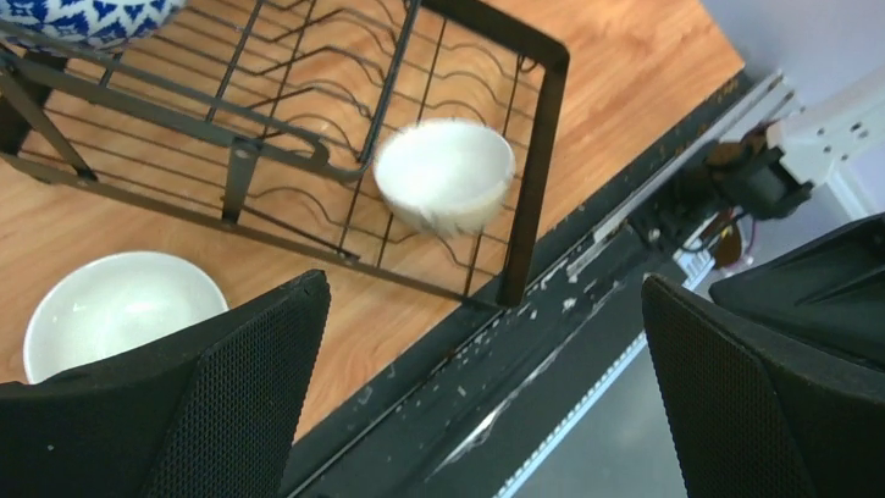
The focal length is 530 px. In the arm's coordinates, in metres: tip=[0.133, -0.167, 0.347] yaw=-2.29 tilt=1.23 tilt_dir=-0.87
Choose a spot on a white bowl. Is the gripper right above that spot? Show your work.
White bowl: pixel (136, 295)
Where the gripper would land: (329, 349)
Error right in the image: about -0.144 m
Error up in the image: about 0.029 m
Image right, in the arm's axes = (cos(yaw), sin(yaw)) = (cos(-2.29), sin(-2.29)) = (-0.659, -0.752)
Image up, in the arm's axes = (-sin(yaw), cos(yaw)) = (0.752, -0.659)
Move = error right * image right + error up * image up = -0.144 * (-0.659, -0.752) + 0.029 * (0.752, -0.659) = (0.117, 0.089) m
Goal = tip + move = (0.133, -0.167) + (0.117, 0.089) = (0.250, -0.078) m
Length of the move = sqrt(0.117^2 + 0.089^2) = 0.147 m
Lined up (within 0.02 m)? 0.147 >= 0.02, so no
